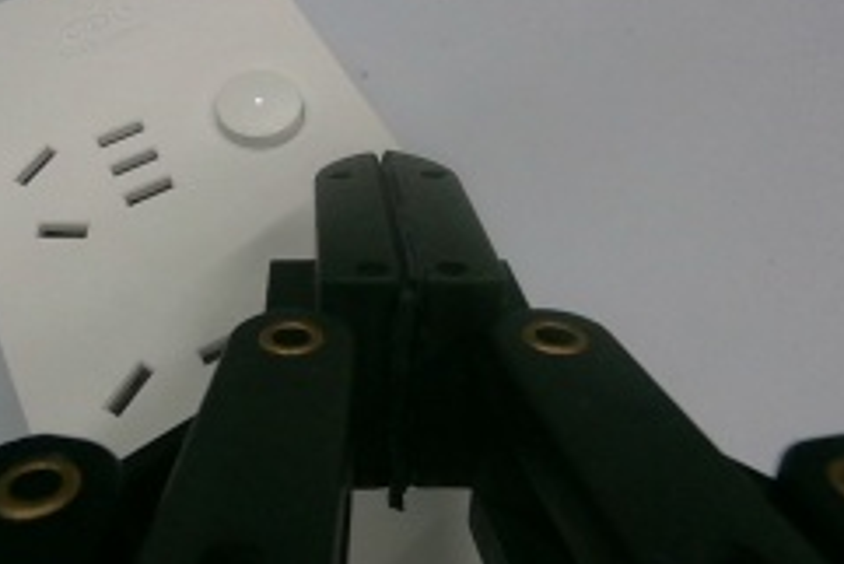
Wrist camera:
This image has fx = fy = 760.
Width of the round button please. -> 1.4 cm
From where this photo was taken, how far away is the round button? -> 12.3 cm
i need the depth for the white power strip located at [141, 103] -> 12.6 cm
